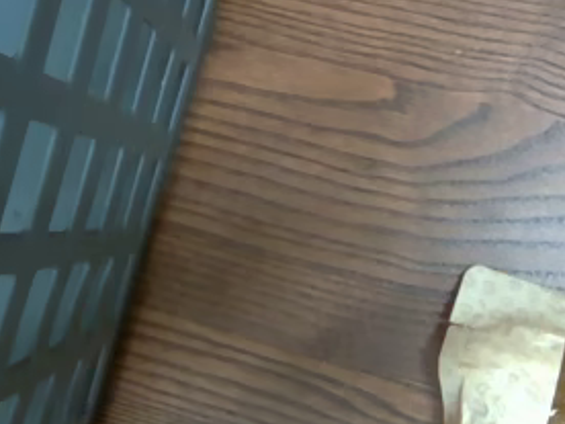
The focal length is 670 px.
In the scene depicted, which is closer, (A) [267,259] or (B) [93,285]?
(B) [93,285]

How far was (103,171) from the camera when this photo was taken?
21.7 centimetres

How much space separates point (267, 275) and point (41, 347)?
104mm

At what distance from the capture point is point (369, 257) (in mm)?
277

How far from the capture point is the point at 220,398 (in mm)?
287

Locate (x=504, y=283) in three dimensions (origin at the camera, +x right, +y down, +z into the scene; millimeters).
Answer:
(90, 29, 263)

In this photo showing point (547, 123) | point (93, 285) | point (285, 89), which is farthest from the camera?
point (285, 89)

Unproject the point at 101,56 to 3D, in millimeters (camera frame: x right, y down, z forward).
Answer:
(-50, -43, 189)

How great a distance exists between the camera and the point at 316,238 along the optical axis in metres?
0.28

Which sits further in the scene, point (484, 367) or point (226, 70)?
point (226, 70)

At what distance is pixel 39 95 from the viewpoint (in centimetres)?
16.2

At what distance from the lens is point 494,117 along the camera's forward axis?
270mm

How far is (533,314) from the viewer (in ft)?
0.84

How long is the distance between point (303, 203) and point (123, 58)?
10.6cm

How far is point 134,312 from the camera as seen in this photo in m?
0.30

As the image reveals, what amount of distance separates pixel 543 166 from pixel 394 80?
70mm

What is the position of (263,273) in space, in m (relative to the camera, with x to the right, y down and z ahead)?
(-0.008, 0.027, 0.286)

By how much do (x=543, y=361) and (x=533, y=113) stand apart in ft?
0.33

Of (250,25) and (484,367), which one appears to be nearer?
(484,367)

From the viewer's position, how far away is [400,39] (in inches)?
10.99

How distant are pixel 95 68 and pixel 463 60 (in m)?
0.15

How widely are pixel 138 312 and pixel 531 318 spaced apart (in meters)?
0.17

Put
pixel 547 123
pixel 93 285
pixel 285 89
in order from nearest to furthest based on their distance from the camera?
1. pixel 93 285
2. pixel 547 123
3. pixel 285 89
